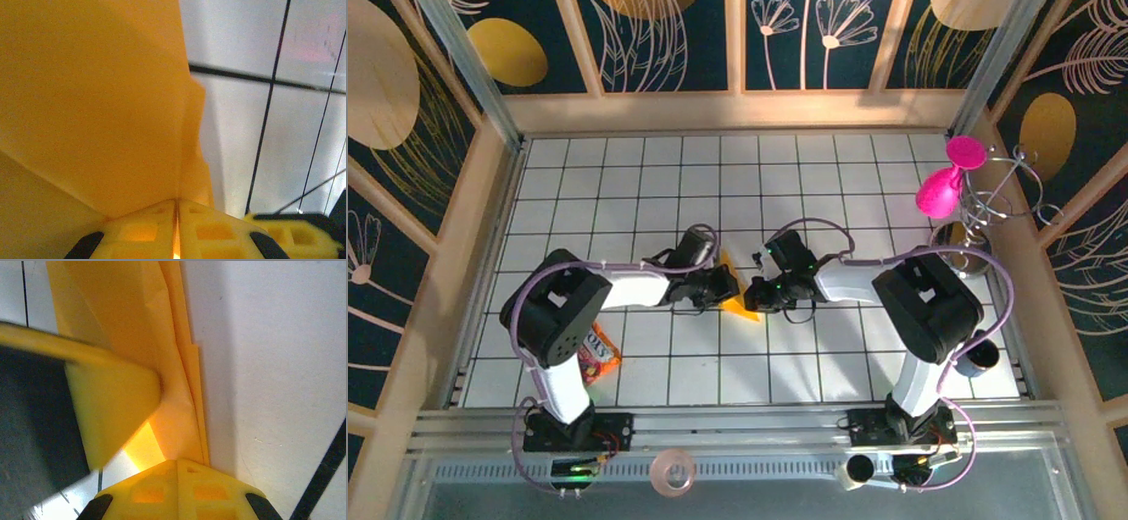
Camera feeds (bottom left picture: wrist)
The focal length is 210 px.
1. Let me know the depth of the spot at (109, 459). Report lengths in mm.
63 millimeters
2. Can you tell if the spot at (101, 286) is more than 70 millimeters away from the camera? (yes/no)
yes
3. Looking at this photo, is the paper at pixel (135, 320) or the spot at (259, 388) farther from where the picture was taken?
the paper at pixel (135, 320)
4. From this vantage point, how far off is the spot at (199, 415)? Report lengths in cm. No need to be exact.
8 centimeters
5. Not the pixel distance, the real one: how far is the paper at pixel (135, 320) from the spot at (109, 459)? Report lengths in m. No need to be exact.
0.06 meters
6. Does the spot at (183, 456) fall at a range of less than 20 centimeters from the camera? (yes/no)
yes
